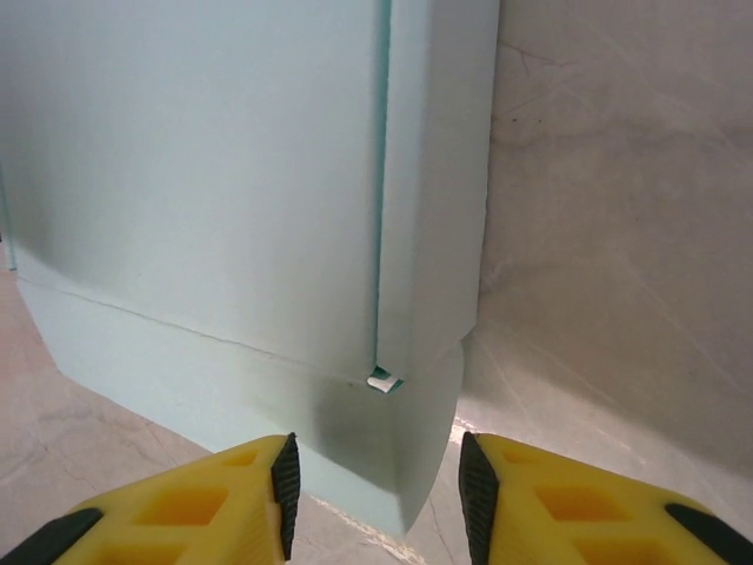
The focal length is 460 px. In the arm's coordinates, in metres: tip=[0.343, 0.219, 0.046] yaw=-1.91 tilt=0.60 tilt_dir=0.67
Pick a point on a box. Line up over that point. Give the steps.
Box: pixel (199, 188)
Spot straight below the gripper: (378, 458)
Gap right in the picture ≈ -0.039 m
Gap up in the picture ≈ 0.054 m
Picture right, in the arm's axes = (cos(yaw), sin(yaw)) = (cos(-1.91), sin(-1.91)) = (-0.333, -0.943)
Picture up, in the arm's axes = (-sin(yaw), cos(yaw)) = (0.943, -0.333)
Move = gap right × picture right + gap up × picture up = -0.039 × (-0.333, -0.943) + 0.054 × (0.943, -0.333) = (0.064, 0.019) m
New position = tip + move = (0.343, 0.219) + (0.064, 0.019) = (0.407, 0.238) m
Length of the move = √(0.064² + 0.019²) = 0.067 m
Lined up to begin with (within 0.02 m)? 0.067 ≥ 0.02, so no
